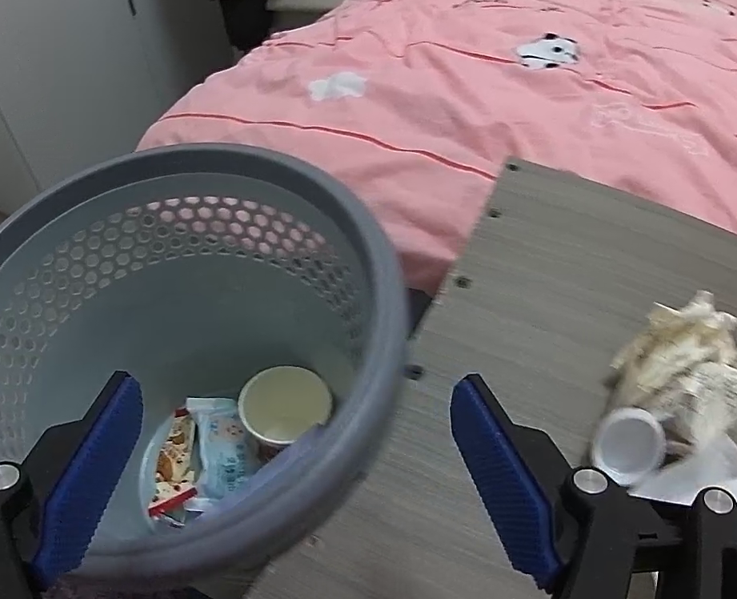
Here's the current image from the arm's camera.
### Depth estimate for the white cap at 629,440, please. Use a full sentence.
The camera sees the white cap at 629,440 at a depth of 6.7in.

### Depth estimate for pixel 89,358, please. Use a full sentence.
The camera sees pixel 89,358 at a depth of 13.0in.

### Depth estimate for the wood-grain table at 521,340, please. Use a full sentence.
The camera sees the wood-grain table at 521,340 at a depth of 9.1in.

### Depth estimate for pixel 588,425, please. Use a full sentence.
The camera sees pixel 588,425 at a depth of 7.9in.

### Depth estimate for pixel 194,354, please. Use a full sentence.
The camera sees pixel 194,354 at a depth of 16.0in.

### Depth estimate for pixel 56,456, please. Use a full sentence.
The camera sees pixel 56,456 at a depth of 3.0in.

